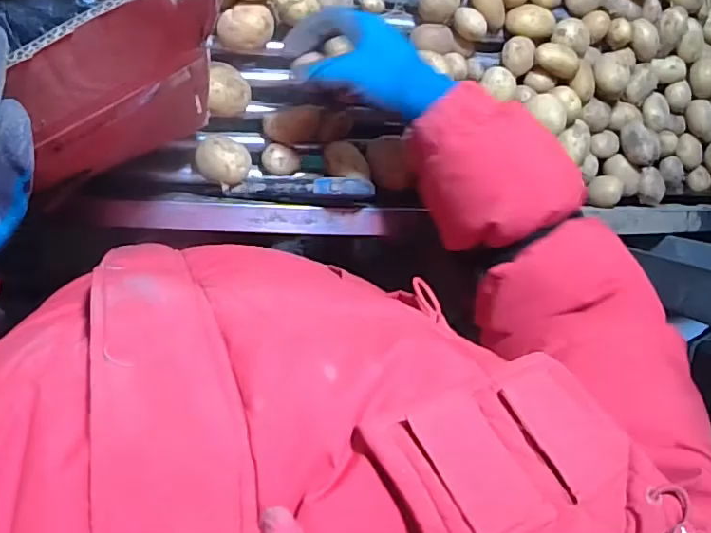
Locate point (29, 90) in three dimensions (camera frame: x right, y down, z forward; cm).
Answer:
(-14.7, -8.0, 22.8)

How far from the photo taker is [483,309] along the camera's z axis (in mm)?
418

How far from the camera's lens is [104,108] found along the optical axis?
0.279 m

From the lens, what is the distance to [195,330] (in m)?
0.227

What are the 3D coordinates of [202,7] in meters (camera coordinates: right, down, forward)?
(-0.071, -0.126, 0.257)

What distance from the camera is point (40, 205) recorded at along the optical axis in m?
0.412

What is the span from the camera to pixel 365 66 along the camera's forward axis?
421 millimetres

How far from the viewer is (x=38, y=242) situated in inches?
21.96

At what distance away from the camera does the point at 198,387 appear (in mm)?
198

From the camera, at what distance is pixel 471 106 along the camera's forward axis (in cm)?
39.7

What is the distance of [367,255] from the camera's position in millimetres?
1336

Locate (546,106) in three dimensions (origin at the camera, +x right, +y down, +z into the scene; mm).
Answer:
(193, -140, 532)
